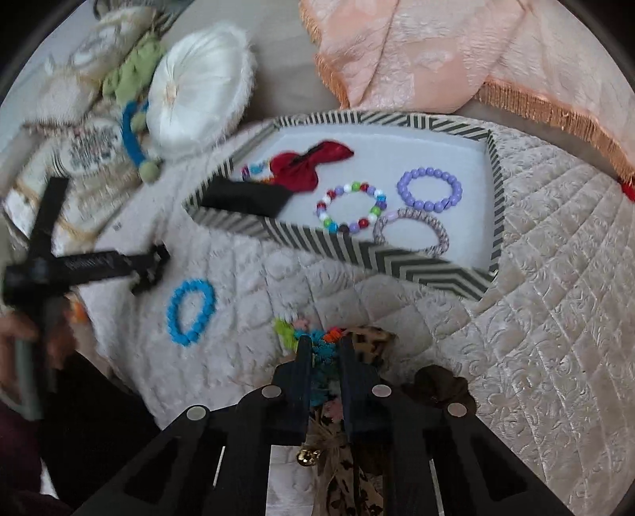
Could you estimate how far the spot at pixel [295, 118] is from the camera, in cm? Approximately 33.1 centimetres
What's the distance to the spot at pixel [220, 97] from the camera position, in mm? Approximately 371 millimetres
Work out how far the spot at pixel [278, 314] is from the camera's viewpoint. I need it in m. Approximately 0.185 metres
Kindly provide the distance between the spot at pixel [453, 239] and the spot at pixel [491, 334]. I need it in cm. Approximately 8.2 centimetres
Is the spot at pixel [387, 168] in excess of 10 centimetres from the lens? Yep
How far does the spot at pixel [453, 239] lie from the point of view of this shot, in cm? Approximately 17.7 centimetres
